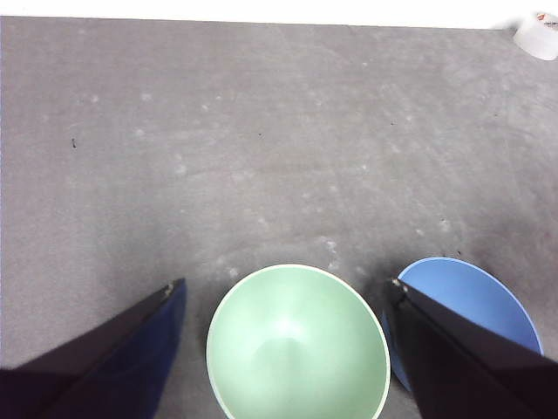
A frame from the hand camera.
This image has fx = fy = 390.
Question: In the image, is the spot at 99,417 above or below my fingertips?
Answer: below

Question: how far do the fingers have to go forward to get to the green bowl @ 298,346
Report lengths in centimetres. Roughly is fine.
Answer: 20cm

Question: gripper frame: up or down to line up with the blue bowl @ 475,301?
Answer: down

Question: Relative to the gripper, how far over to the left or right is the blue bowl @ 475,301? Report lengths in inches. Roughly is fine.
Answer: right: 8in

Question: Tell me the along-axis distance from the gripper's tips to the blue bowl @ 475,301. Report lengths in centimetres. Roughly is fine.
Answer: 25cm

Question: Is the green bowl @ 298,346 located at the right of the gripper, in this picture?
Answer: yes

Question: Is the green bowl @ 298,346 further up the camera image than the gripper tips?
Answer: no

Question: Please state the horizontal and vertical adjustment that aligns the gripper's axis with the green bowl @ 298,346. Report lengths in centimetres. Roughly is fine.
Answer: right: 1cm and down: 19cm

